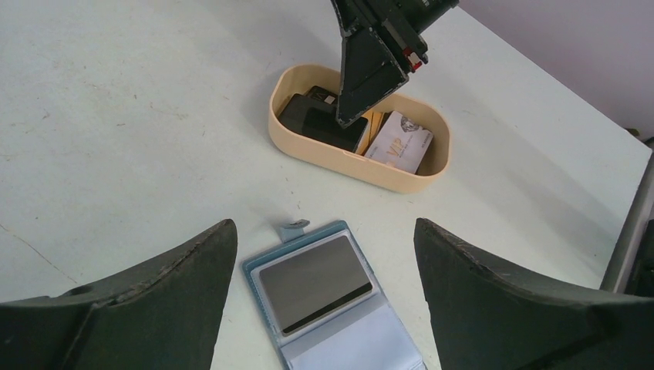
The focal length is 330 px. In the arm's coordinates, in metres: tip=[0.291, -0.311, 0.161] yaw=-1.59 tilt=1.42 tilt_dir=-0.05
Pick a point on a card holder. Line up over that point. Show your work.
Card holder: pixel (342, 334)
Going straight down, the gripper lands at: (288, 295)
Gap right in the picture ~ 0.045 m
Gap up in the picture ~ -0.028 m
Picture right, in the arm's axes = (cos(yaw), sin(yaw)) = (cos(-1.59), sin(-1.59)) = (-0.019, -1.000)
Picture up, in the arm's axes = (-sin(yaw), cos(yaw)) = (1.000, -0.019)
Move = gap right * picture right + gap up * picture up = 0.045 * (-0.019, -1.000) + (-0.028) * (1.000, -0.019) = (-0.029, -0.044) m
Target = tip + move = (0.291, -0.311) + (-0.029, -0.044) = (0.262, -0.355) m
Distance to move = sqrt((-0.029)**2 + (-0.044)**2) = 0.053 m
Lined up before the move (within 0.02 m)? 0.053 >= 0.02, so no
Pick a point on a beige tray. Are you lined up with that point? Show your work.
Beige tray: pixel (303, 76)
Going straight down, the gripper lands at: (288, 295)
Gap right in the picture ~ -0.001 m
Gap up in the picture ~ 0.222 m
Picture right, in the arm's axes = (cos(yaw), sin(yaw)) = (cos(-1.59), sin(-1.59)) = (-0.019, -1.000)
Picture up, in the arm's axes = (-sin(yaw), cos(yaw)) = (1.000, -0.019)
Move = gap right * picture right + gap up * picture up = -0.001 * (-0.019, -1.000) + 0.222 * (1.000, -0.019) = (0.222, -0.003) m
Target = tip + move = (0.291, -0.311) + (0.222, -0.003) = (0.513, -0.314) m
Distance to move = sqrt(0.222**2 + (-0.003)**2) = 0.222 m
Lined up (within 0.02 m)? 0.222 >= 0.02, so no
